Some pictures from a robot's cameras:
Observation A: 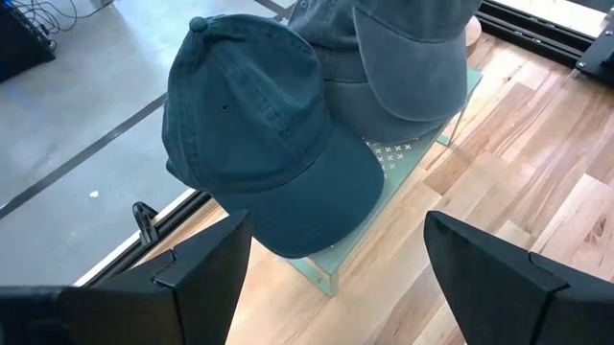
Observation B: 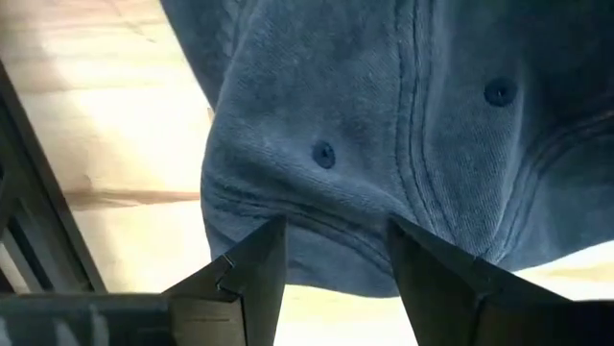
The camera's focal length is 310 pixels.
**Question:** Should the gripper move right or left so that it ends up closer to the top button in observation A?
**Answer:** Left

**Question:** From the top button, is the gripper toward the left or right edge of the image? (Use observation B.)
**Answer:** Left

